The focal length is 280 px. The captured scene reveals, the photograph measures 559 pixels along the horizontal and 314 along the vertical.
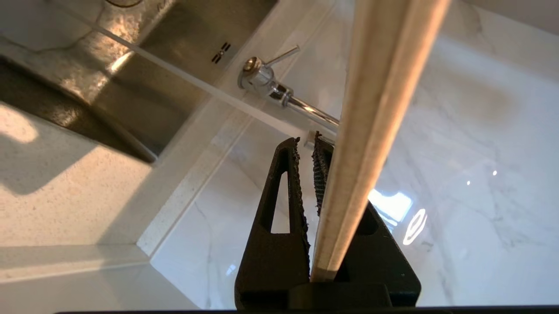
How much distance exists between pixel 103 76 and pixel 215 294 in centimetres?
47.8

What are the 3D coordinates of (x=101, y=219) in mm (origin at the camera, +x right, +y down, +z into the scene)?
(-288, 101, 454)

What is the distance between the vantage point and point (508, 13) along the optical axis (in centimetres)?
60.2

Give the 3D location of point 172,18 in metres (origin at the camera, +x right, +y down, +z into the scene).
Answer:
(-0.228, -0.296, 0.596)

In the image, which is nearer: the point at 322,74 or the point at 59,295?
the point at 59,295

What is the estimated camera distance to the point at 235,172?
597 mm

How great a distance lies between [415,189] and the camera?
1.763ft

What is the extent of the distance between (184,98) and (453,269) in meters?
0.586

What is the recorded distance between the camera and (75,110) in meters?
0.470

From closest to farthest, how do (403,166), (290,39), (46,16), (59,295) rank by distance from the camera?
(59,295), (46,16), (403,166), (290,39)

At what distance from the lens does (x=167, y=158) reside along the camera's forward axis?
52.4cm

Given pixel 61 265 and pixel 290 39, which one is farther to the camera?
pixel 290 39

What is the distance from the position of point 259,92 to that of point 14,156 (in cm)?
38.6

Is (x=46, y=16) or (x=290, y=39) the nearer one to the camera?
(x=46, y=16)

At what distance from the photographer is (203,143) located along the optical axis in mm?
592

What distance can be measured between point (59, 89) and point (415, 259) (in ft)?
2.300

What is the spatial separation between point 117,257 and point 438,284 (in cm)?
56.3

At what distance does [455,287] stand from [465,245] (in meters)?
0.075

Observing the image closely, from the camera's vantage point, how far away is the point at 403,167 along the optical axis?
21.75 inches

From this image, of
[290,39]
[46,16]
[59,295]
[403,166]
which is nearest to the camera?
[59,295]

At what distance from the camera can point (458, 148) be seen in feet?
1.788

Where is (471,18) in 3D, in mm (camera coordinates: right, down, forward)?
(431, -312, 621)

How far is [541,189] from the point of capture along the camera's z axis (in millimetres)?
503
